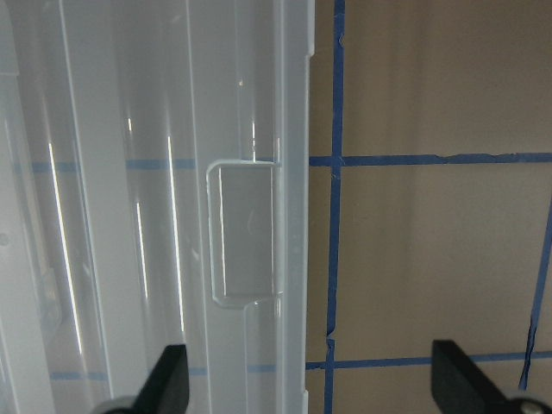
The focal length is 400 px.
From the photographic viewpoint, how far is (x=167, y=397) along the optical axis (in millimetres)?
120

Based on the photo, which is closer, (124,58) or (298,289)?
(298,289)

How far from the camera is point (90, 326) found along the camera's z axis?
0.439 meters

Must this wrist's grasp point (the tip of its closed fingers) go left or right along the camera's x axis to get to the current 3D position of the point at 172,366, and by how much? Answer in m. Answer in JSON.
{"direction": "left", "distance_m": 0.045}

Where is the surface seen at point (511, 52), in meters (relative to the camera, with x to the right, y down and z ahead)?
(0.227, -0.151, 0.388)

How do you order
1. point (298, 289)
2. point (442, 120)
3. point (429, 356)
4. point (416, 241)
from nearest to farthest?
point (298, 289)
point (442, 120)
point (416, 241)
point (429, 356)

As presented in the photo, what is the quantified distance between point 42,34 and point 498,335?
57.5cm

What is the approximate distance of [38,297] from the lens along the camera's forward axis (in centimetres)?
42.0

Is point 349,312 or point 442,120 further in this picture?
point 349,312

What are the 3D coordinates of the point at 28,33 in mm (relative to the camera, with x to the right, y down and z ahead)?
(-225, -157, 359)

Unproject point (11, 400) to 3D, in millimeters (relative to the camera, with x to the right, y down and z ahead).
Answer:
(-285, 207, 425)

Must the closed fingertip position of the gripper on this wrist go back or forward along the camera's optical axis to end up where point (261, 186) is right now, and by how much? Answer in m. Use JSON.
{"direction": "forward", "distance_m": 0.249}

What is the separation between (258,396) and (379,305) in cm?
17.9

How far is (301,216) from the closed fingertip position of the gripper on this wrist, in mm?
75

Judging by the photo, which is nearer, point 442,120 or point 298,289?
point 298,289

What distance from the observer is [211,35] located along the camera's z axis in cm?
36.9

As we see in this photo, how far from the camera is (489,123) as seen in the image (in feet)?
1.329

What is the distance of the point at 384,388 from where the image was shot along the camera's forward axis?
48.2 centimetres

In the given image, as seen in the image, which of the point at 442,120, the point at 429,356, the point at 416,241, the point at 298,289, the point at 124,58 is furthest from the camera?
the point at 429,356

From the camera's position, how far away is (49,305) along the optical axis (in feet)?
1.397

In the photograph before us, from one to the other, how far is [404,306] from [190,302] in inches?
9.43

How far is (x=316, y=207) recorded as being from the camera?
41.8 cm

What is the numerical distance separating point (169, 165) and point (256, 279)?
0.152m

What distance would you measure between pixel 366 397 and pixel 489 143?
1.061ft

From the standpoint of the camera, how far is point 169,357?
0.134 meters

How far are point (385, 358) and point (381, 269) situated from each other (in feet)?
0.375

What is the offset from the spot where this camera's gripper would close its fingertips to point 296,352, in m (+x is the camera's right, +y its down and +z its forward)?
(0.000, 0.036, 0.098)
